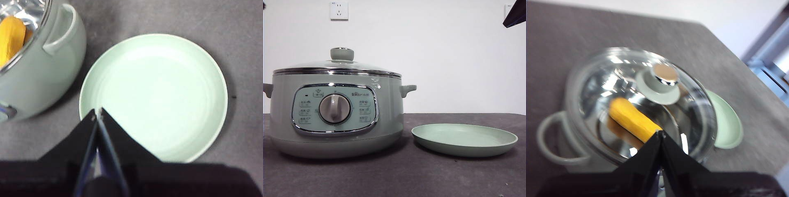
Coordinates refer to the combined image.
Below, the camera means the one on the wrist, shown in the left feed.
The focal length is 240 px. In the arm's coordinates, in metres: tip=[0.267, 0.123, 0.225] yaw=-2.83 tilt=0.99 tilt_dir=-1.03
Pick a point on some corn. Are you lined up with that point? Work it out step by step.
Corn: at (9, 40)
Going straight down, the gripper lands at: (152, 178)
Gap right in the picture ≈ -0.192 m
Gap up in the picture ≈ 0.199 m
Picture right, in the arm's axes = (cos(yaw), sin(yaw)) = (cos(-2.83), sin(-2.83)) = (-0.952, -0.307)
Picture up, in the arm's axes = (-sin(yaw), cos(yaw)) = (0.307, -0.952)
Move = gap right × picture right + gap up × picture up = -0.192 × (-0.952, -0.307) + 0.199 × (0.307, -0.952) = (0.244, -0.131) m
Goal = tip + move = (0.267, 0.123) + (0.244, -0.131) = (0.511, -0.008) m
Distance to move = √(0.244² + (-0.131)²) = 0.277 m
Lined up (within 0.02 m)? 0.277 ≥ 0.02, so no
